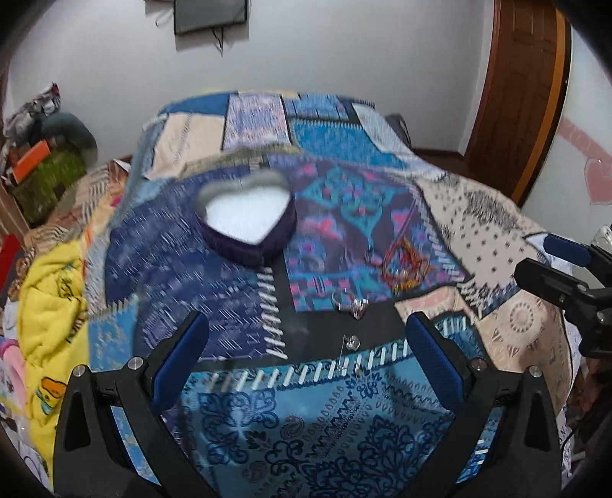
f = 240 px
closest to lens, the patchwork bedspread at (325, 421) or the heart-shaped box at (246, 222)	the patchwork bedspread
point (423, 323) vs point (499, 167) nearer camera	point (423, 323)
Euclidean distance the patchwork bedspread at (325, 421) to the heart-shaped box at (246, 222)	171 millimeters
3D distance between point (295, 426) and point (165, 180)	401 millimeters
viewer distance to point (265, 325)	165 millimeters
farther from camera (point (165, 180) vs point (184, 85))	point (184, 85)
